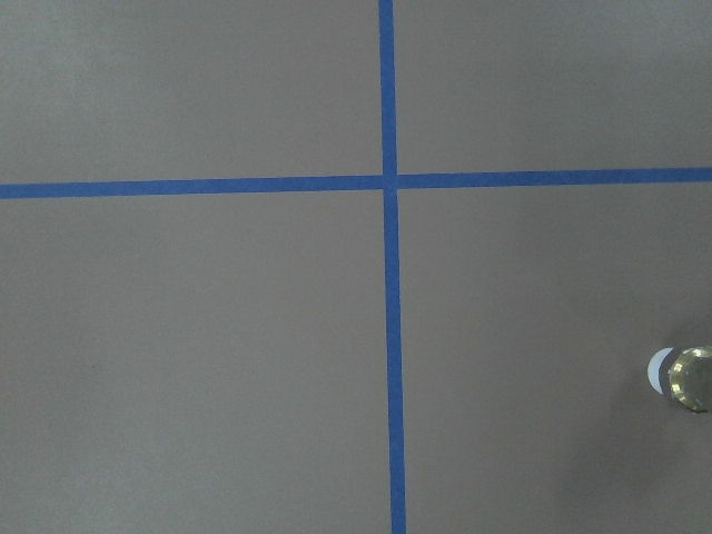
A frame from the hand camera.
Question: I want to know how far pixel (132, 363) is from the camera. Roughly is fine.
Answer: 35 cm.

Question: What's the depth to pixel (674, 161)? Roughly is fine.
Answer: 36 cm.

Question: Give the 3D distance separating pixel (495, 59) and pixel (36, 69). Roughly is fine.
Answer: 32 cm.

Question: How far is pixel (168, 339) away from pixel (497, 407)? Roughly is fine.
Answer: 23 cm.

Question: i need the depth for pixel (495, 59)
Roughly is fine.
Answer: 36 cm.

Question: Could you check if pixel (497, 407) is closer to the camera than 10 cm?
Answer: No.

